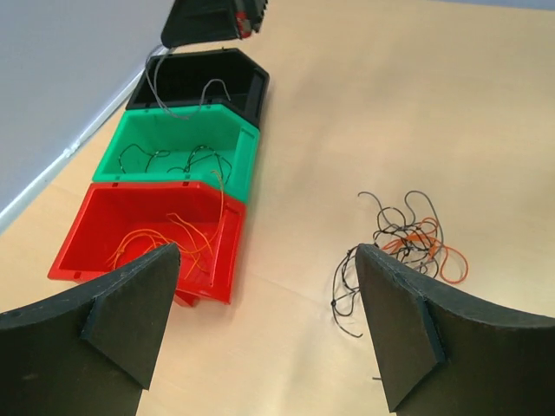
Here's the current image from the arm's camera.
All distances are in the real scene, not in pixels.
- pixel <127, 269>–pixel <430, 380> distance: 0.093 m
- lens-to-pixel <301, 153> distance: 0.471 m
- can see the black bin: yes
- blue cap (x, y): not in frame
